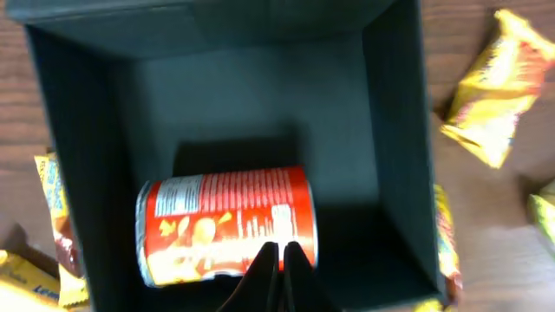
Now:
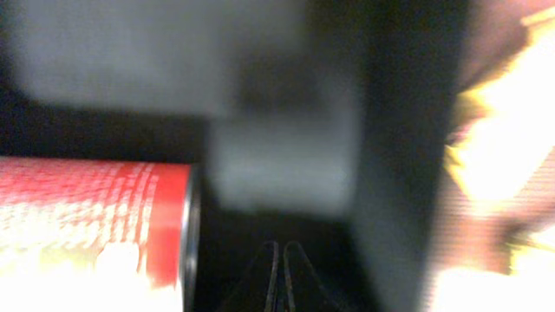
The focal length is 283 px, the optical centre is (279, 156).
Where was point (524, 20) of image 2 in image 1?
[498, 16]
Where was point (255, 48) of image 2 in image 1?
[291, 96]
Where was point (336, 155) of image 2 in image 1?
[365, 156]
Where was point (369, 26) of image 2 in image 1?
[368, 60]
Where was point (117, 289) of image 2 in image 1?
[247, 256]
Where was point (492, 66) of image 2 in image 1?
[479, 59]
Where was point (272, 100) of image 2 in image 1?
[310, 128]
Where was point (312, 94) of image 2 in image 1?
[337, 117]
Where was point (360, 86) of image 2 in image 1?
[371, 103]
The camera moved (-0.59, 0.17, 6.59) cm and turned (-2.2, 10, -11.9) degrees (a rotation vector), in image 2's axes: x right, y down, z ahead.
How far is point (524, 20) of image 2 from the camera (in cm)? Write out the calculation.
Match in image 1: (498, 16)
Lens distortion: small
Corrected for the turn = (498, 16) rotated by (2.2, -10, 11.9) degrees = (452, 58)
Disparity in x = 452 - 524 = -72 px
Pixels from centre = 452 - 279 = 173 px
Depth = (focal length · move right - pixels from centre · move ahead) / disparity = (283 · (-0.59) - 173 · 6.59) / (-72) = (-166.97 - 1140.07) / (-72) = -1307.04 / (-72) = 18.2 cm
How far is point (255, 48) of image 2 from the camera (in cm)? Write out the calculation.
Match in image 1: (291, 96)
Lens distortion: small
Corrected for the turn = (291, 96) rotated by (2.2, -10, 11.9) degrees = (255, 83)
Disparity in y = 83 - 48 = 35 px
Pixels from centre = 83 - 156 = -73 px
Depth = (focal length · move down - pixels from centre · move ahead) / disparity = (283 · 0.17 - (-73) · 6.59) / 35 = (48.11 - (-481.07)) / 35 = 529.18 / 35 = 15.1 cm
